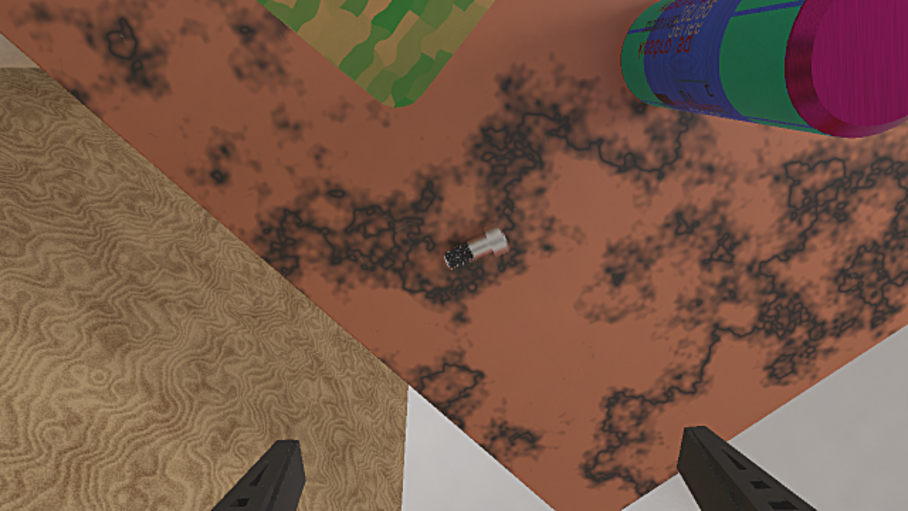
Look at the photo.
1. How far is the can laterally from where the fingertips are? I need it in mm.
right 85 millimetres
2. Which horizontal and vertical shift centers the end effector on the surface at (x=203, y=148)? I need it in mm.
left 143 millimetres; up 55 millimetres
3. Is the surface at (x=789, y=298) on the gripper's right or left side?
right
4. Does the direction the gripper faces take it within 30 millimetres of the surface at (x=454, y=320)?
no
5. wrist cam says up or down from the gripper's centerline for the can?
up
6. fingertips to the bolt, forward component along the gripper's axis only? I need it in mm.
156 millimetres
